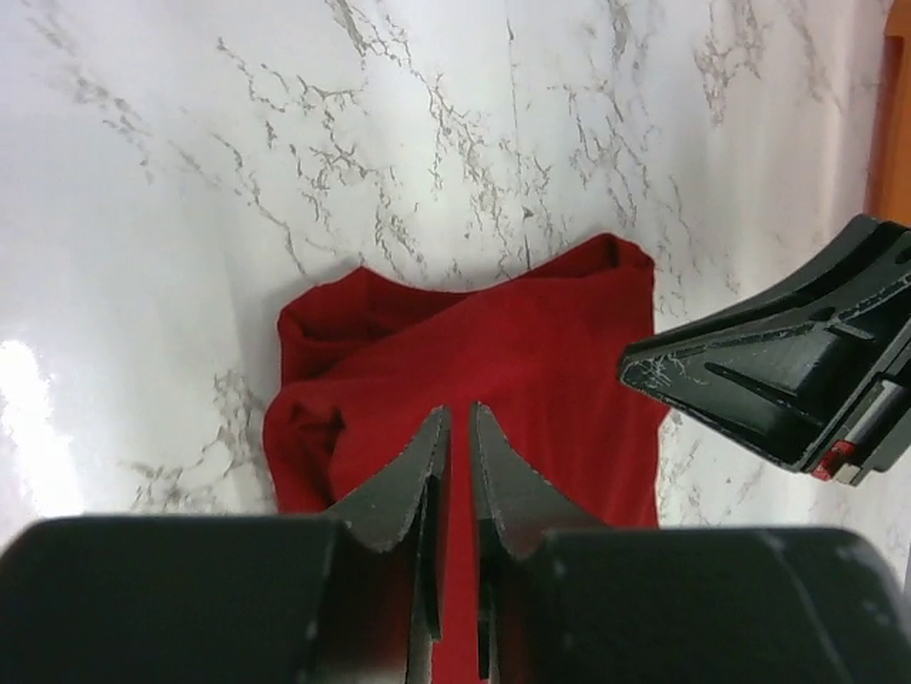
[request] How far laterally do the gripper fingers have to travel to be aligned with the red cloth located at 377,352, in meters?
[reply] left by 0.033
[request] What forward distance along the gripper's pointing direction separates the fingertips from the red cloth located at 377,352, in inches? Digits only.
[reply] 2.5
